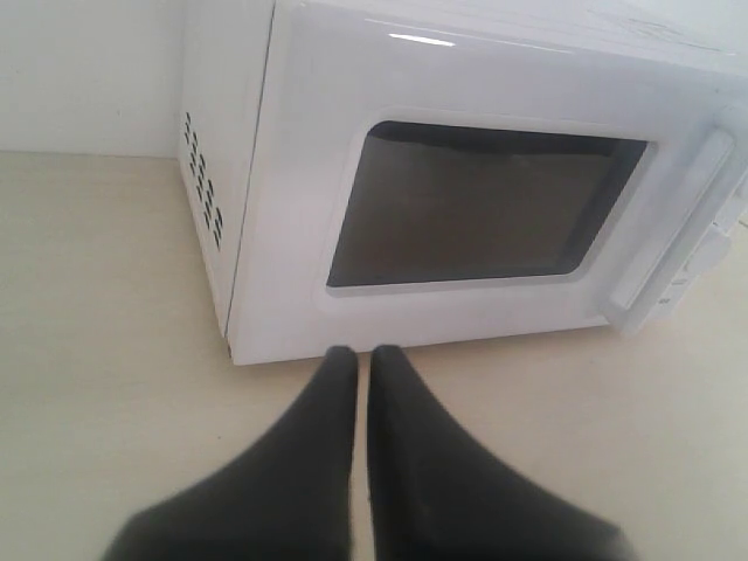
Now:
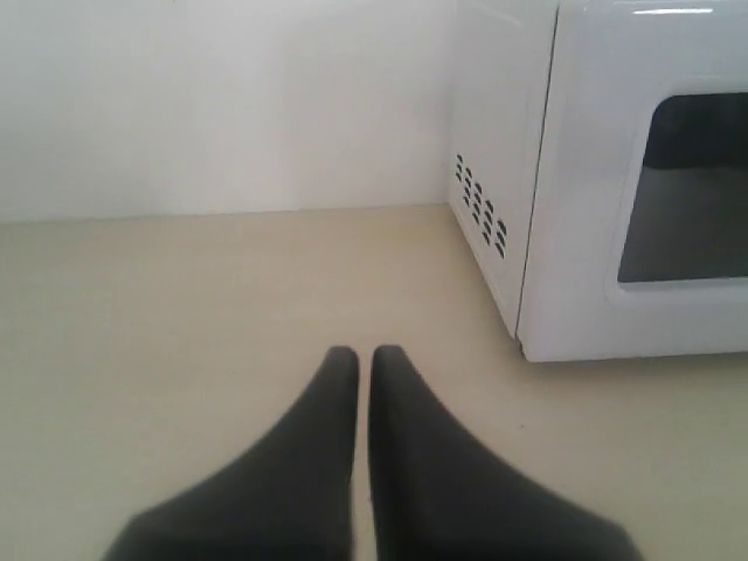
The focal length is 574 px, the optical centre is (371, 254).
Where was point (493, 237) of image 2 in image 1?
[212, 223]
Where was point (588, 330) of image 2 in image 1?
[296, 333]
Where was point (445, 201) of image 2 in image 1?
[175, 156]
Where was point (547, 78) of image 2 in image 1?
[264, 72]
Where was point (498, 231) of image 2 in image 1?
[216, 219]
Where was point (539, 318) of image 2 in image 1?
[246, 324]
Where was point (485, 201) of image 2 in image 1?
[207, 180]
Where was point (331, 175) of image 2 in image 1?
[25, 111]
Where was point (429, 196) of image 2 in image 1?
[156, 149]
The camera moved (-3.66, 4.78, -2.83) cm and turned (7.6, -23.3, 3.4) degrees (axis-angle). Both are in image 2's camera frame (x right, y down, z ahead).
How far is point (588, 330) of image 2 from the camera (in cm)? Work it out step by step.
Same point in image 1: (296, 333)
Lens distortion: small
Corrected for the turn = (296, 333) rotated by (-7.6, 23.3, -3.4) degrees = (543, 415)
Disparity in y = 415 - 330 = 85 px
Pixels from centre = 415 - 254 = 161 px
Depth = (focal length · move down - pixels from centre · move ahead) / disparity = (574 · 4.78 - 161 · (-2.83)) / 85 = (2743.72 - (-455.63)) / 85 = 3199.35 / 85 = 37.6 cm
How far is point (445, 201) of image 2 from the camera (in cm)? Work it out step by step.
Same point in image 1: (175, 156)
Lens distortion: small
Corrected for the turn = (175, 156) rotated by (-7.6, 23.3, -3.4) degrees = (414, 241)
Disparity in y = 241 - 201 = 40 px
Pixels from centre = 241 - 254 = -13 px
Depth = (focal length · move down - pixels from centre · move ahead) / disparity = (574 · 4.78 - (-13) · (-2.83)) / 40 = (2743.72 - 36.79) / 40 = 2706.93 / 40 = 67.7 cm
